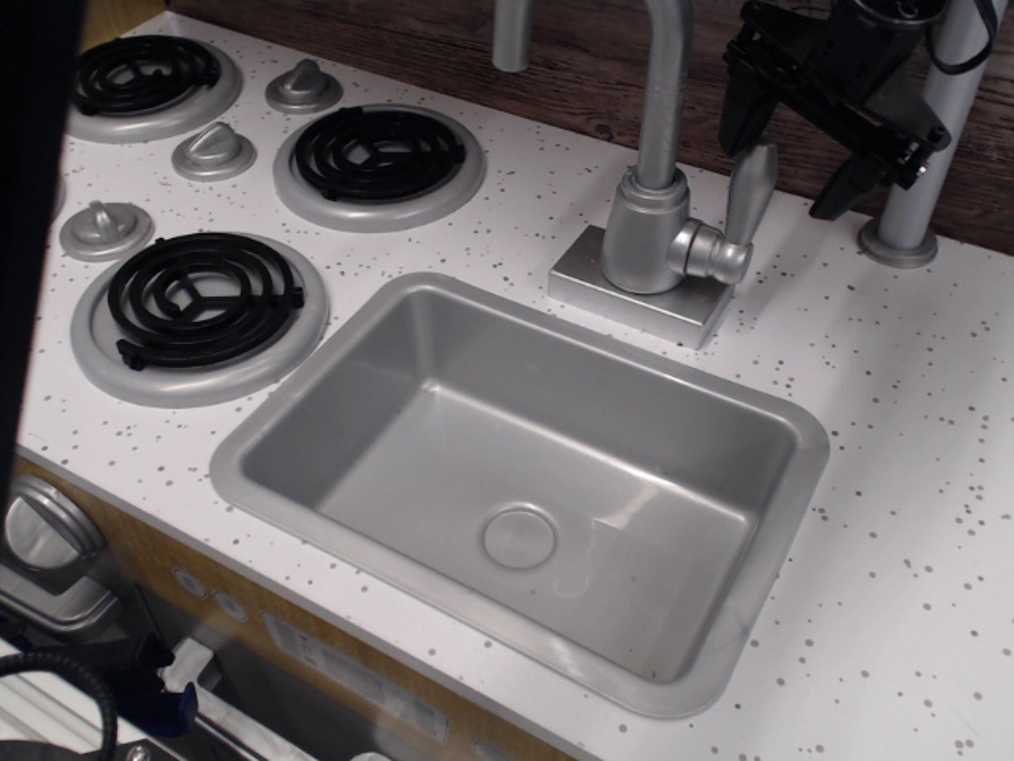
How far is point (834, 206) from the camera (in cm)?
43.7
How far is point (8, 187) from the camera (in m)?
0.133
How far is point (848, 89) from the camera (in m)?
0.393
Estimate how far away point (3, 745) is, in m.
0.264
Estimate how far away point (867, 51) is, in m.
0.376
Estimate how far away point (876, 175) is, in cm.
40.7
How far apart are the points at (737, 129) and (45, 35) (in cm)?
36.9
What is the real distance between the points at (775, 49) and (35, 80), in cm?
35.7
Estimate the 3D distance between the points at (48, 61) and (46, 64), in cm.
0.0
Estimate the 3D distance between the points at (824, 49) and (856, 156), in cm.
4.7
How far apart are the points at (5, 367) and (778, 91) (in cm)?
36.4
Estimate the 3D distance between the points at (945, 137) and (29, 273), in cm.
36.3
